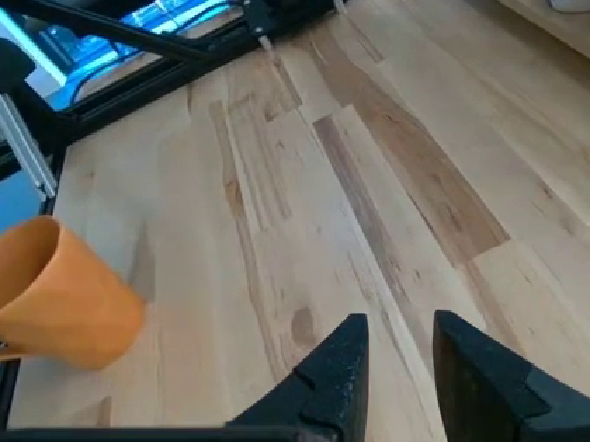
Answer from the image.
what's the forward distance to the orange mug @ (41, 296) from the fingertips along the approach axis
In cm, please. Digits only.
16.3

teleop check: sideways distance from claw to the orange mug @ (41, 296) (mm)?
left 212

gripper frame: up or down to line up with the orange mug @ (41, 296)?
down

